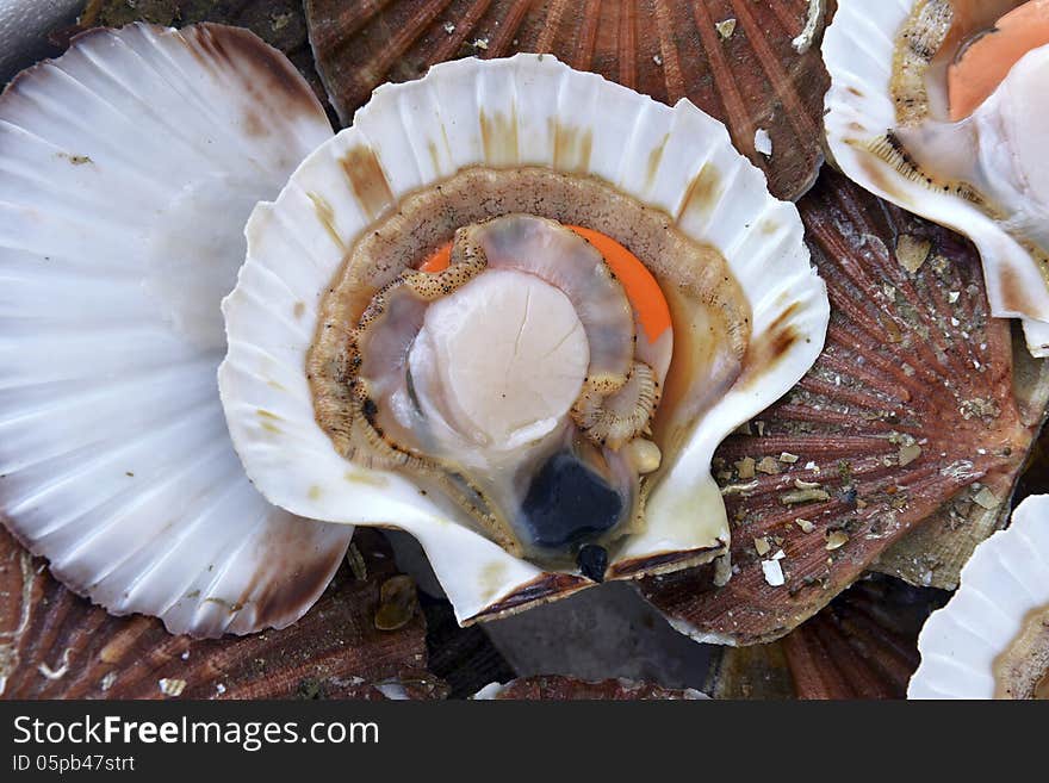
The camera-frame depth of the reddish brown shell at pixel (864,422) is 30.3 centimetres.
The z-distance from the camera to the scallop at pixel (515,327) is 28.5 centimetres.
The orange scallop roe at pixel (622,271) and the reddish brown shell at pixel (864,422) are 5.9 centimetres apart.
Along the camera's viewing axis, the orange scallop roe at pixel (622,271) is 30.0 centimetres out.
